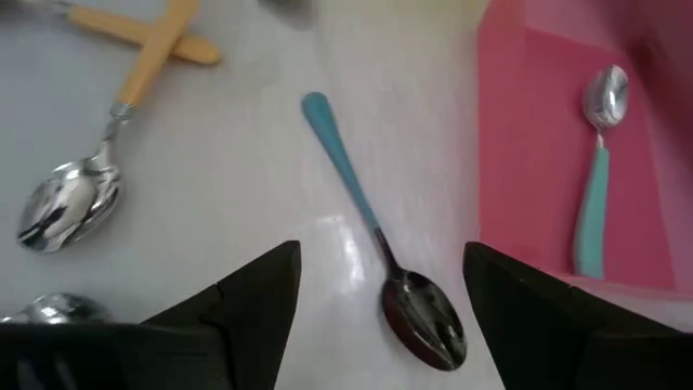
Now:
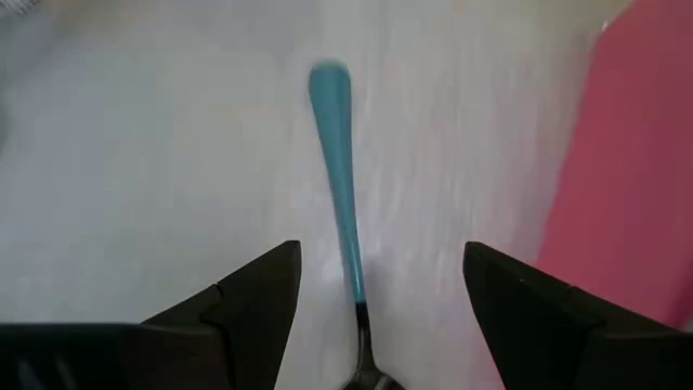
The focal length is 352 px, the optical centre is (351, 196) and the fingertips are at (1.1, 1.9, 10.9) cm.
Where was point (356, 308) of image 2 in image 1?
[375, 232]
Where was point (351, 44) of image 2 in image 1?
[320, 78]
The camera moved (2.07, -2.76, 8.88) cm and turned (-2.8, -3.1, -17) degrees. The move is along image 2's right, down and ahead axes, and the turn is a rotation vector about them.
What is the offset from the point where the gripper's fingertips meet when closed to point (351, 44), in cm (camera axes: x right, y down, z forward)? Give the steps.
Same point in image 1: (320, 78)
Lens distortion: small
With the camera's turn undone = (320, 78) rotated by (2.8, 3.1, 17) degrees = (377, 58)
Parallax in x = 377 - 351 = 26 px
Pixels from centre = 377 - 351 = 26 px
Depth = (focal length * move right - pixels from centre * move ahead) / parallax = (352 * 2.07 - 26 * 8.88) / 26 = (728.64 - 230.88) / 26 = 497.76 / 26 = 19.1 cm
Right of the camera = (x - centre x) * depth / focal length = (351 - 351) * 19.1 / 352 = 0.0 cm
Down from the camera = (y - centre y) * depth / focal length = (44 - 196) * 19.1 / 352 = -8.2 cm
Offset = (right, down, depth) - fingertips = (0.0, -8.2, 19.1) - (1.1, 1.9, 10.9) = (-1.1, -10.1, 8.2) cm
Between the fingers? no
